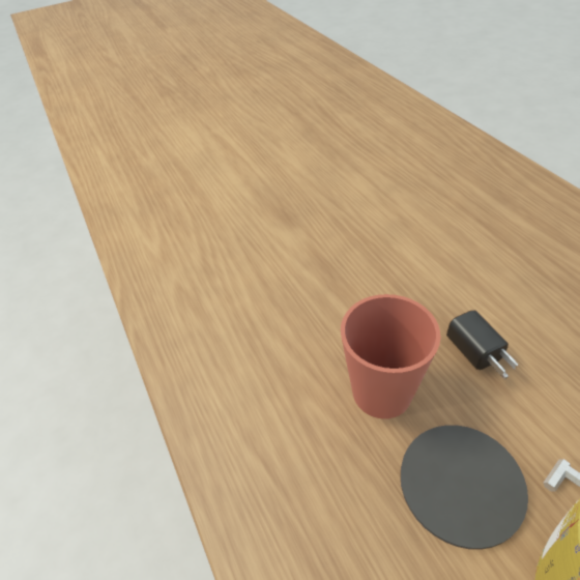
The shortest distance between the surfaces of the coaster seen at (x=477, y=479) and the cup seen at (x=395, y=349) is 0.022 m.
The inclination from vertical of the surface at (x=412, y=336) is 7 deg.
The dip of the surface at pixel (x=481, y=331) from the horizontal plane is 0 deg.
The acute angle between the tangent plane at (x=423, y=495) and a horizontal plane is 0 deg.
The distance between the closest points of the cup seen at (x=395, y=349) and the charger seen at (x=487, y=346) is 0.051 m.
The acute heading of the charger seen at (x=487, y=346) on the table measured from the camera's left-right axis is 65 deg.
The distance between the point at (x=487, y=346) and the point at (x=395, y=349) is 0.074 m.
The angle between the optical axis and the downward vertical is 43 deg.
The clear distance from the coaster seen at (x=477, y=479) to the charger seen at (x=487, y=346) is 0.049 m.
